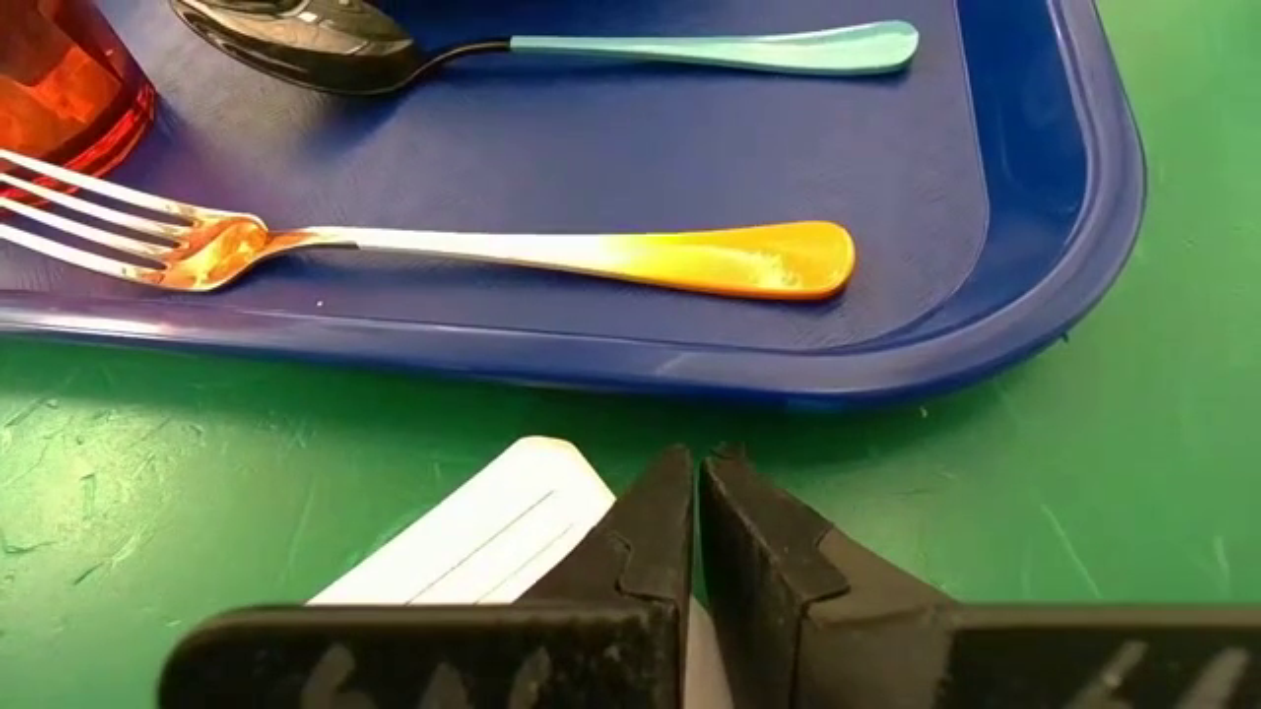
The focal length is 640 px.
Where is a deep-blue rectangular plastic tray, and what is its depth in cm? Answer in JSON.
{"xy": [970, 158], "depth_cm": 14.1}
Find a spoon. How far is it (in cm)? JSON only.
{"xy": [330, 46], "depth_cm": 17.0}
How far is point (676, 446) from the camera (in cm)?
10.3
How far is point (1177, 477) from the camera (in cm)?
10.4
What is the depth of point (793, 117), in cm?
15.4
